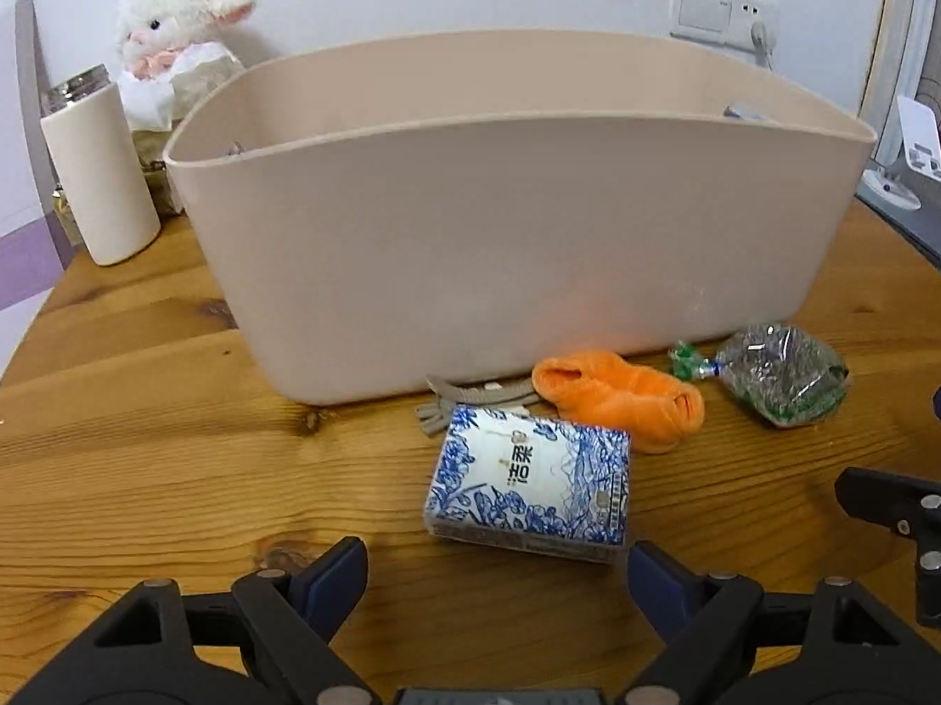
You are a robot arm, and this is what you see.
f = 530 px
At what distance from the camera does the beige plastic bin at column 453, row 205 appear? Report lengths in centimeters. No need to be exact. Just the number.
14
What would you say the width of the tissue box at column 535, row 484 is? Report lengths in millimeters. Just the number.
63
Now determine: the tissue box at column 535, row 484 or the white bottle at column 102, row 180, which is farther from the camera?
white bottle
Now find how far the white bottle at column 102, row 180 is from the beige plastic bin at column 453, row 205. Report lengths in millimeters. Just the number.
315
